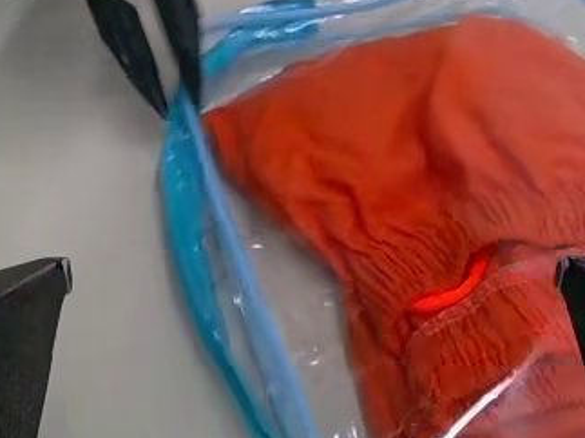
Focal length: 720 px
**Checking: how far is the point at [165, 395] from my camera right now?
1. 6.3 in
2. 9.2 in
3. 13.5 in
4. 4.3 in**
2

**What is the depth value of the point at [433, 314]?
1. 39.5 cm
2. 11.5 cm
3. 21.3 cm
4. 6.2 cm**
3

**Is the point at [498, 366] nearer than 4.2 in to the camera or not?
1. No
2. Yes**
1

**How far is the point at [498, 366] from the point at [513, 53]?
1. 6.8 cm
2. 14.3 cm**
2

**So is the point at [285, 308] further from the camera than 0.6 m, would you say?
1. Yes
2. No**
2

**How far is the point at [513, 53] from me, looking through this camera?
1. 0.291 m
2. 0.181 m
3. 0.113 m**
1

